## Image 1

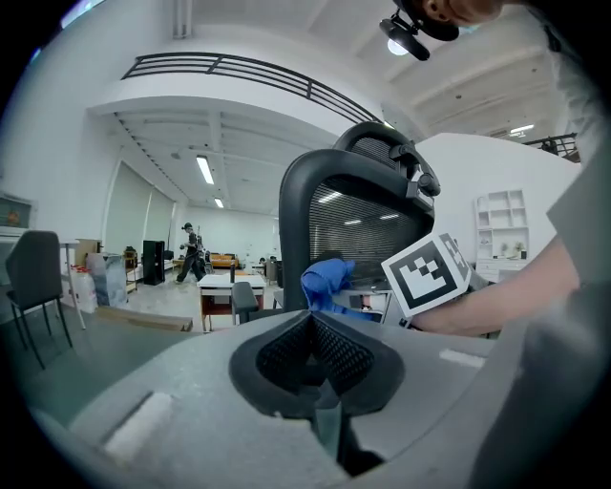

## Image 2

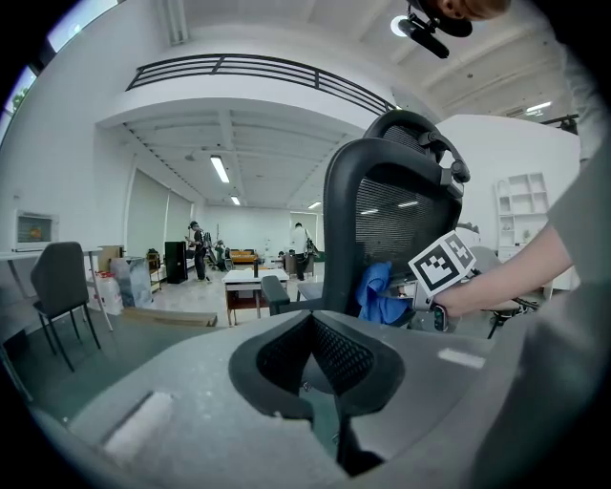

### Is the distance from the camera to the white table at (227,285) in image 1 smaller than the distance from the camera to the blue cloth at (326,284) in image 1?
No

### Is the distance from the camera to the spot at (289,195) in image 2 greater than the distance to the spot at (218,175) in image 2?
Yes

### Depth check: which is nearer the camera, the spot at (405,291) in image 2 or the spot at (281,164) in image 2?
The spot at (405,291) in image 2 sits closer.

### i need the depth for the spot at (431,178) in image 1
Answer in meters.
0.21 meters from the camera.

